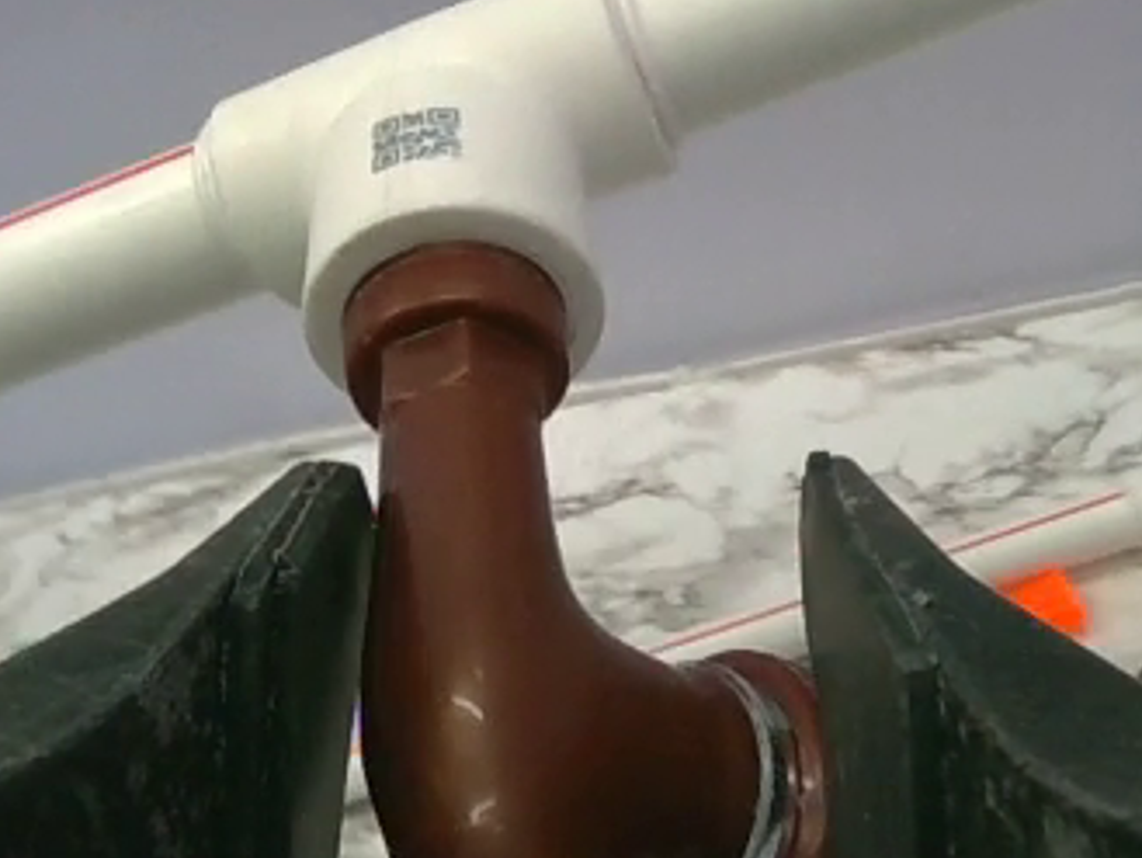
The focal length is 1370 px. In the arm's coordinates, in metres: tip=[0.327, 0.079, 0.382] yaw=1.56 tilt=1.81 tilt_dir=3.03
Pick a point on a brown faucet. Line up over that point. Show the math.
Brown faucet: at (588, 800)
Going straight down, the gripper lands at: (578, 500)
Offset right in the picture ~ 0.001 m
Offset up in the picture ~ -0.038 m
Picture right, in the arm's axes = (cos(yaw), sin(yaw)) = (cos(1.56), sin(1.56)) = (0.011, 1.000)
Picture up, in the arm's axes = (-sin(yaw), cos(yaw)) = (-1.000, 0.011)
Move = offset right * picture right + offset up * picture up = 0.001 * (0.011, 1.000) + (-0.038) * (-1.000, 0.011) = (0.038, 0.001) m
Target = tip + move = (0.327, 0.079) + (0.038, 0.001) = (0.365, 0.080) m
Length of the move = sqrt(0.038**2 + 0.001**2) = 0.038 m
Already lined up (within 0.02 m)? 0.038 >= 0.02, so no
